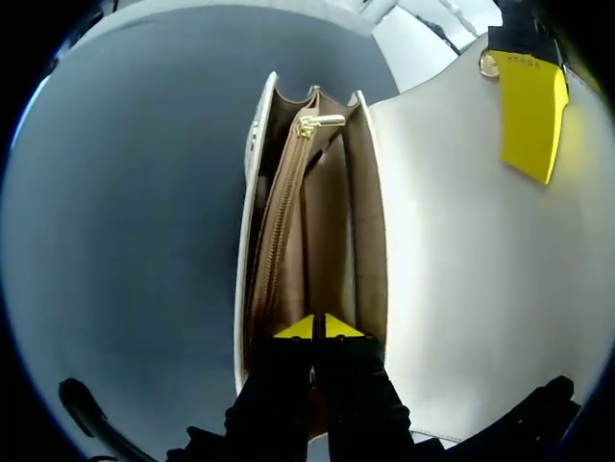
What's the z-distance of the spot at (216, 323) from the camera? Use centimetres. 15.7 centimetres
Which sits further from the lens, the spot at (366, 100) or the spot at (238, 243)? the spot at (366, 100)
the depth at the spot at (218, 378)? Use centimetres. 14.8 centimetres
